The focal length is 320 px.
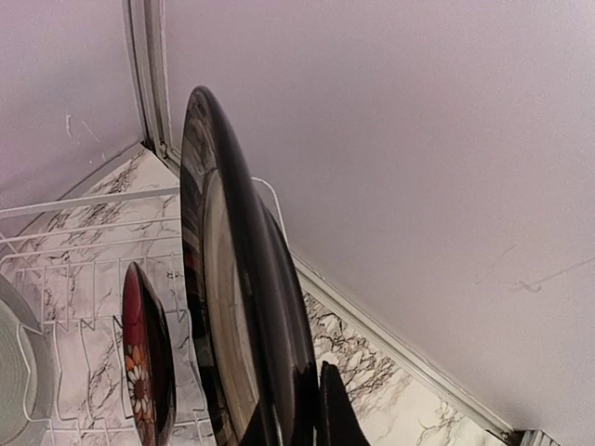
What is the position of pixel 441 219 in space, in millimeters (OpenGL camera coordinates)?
(117, 1, -230)

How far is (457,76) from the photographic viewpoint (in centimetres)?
15.5

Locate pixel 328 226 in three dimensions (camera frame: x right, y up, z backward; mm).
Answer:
(40, -5, -324)

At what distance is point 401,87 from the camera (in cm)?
18.6

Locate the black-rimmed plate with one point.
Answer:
[232, 307]

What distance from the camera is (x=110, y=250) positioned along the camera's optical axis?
32.6 centimetres

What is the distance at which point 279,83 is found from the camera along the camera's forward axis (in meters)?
0.252

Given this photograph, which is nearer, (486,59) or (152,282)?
(486,59)

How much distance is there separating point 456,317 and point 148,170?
1.307ft

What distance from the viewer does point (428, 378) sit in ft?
1.058

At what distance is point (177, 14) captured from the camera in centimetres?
26.9

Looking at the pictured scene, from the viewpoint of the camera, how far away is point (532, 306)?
0.208 meters

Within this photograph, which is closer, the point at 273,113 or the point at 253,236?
the point at 253,236

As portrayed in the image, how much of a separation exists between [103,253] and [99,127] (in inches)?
6.21

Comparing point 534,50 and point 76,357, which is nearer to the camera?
point 534,50

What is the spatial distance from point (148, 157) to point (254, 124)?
0.179 meters

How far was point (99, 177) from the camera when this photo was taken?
0.369 meters

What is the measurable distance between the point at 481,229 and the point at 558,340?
14.2 cm
